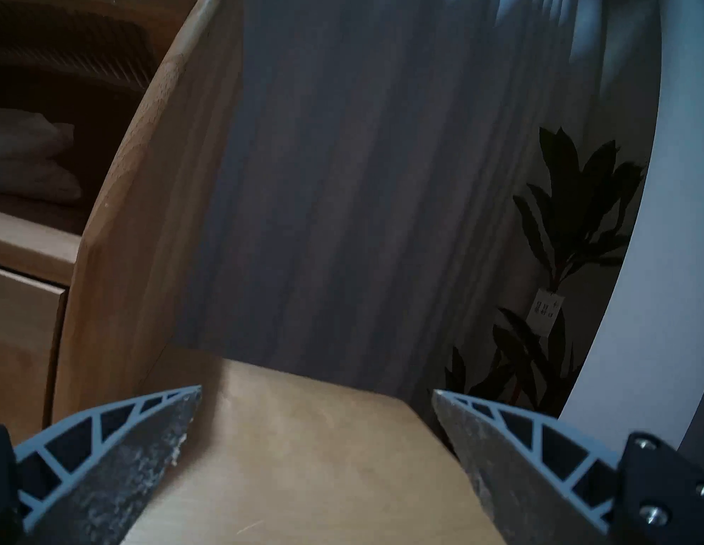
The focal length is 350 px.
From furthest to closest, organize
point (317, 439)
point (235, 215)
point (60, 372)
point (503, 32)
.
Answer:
point (503, 32) → point (235, 215) → point (317, 439) → point (60, 372)

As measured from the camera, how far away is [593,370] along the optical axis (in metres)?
0.564

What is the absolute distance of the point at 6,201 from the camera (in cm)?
22.0

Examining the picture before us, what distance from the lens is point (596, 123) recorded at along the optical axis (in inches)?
54.34

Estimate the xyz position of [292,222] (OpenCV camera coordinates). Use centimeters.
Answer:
(-17.9, -15.5, 104.5)

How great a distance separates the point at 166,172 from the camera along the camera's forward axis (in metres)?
0.215

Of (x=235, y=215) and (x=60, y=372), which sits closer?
(x=60, y=372)

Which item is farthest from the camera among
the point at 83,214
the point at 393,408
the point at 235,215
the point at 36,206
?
the point at 235,215

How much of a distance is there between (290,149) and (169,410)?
1.029 metres

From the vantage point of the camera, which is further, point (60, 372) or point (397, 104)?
point (397, 104)

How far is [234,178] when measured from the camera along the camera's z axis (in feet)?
3.226

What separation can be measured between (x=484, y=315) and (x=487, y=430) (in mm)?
1285

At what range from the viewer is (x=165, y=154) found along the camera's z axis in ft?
0.662

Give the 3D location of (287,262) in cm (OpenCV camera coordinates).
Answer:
(-19.7, -3.4, 105.4)

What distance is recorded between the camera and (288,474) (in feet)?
1.014

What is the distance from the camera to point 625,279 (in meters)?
0.559

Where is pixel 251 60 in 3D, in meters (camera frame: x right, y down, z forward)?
(-0.287, -0.630, 0.963)

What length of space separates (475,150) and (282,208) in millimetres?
676

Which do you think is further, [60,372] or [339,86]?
[339,86]

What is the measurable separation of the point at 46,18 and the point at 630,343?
821mm

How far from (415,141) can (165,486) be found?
111.4 centimetres

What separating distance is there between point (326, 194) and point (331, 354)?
51.8cm

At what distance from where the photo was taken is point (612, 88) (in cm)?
134.7
